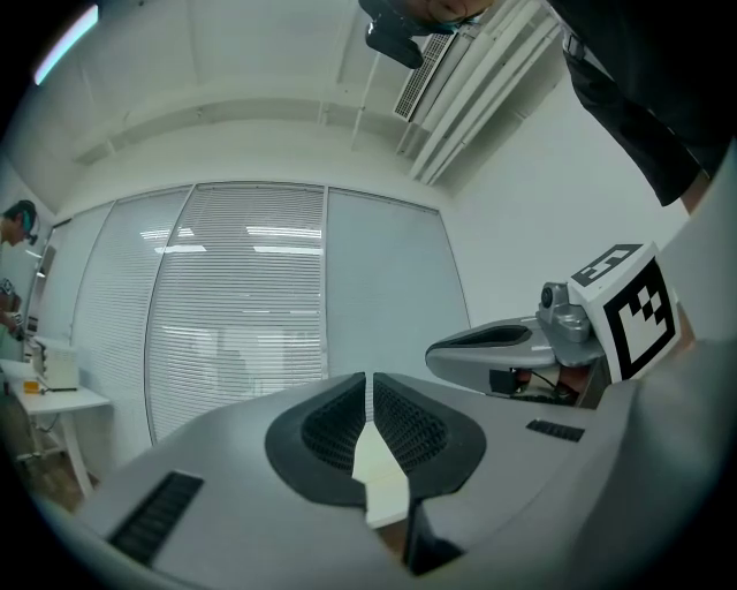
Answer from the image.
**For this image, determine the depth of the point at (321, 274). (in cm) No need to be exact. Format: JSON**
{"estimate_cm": 105}

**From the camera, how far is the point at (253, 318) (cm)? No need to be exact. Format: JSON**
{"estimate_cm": 86}

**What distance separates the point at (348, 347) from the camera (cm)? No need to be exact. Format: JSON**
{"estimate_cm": 98}

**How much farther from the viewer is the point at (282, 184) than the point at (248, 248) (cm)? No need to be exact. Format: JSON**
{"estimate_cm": 21}

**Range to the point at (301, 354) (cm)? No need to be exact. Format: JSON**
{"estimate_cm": 88}

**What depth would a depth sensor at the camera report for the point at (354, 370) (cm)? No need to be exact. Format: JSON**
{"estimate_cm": 94}

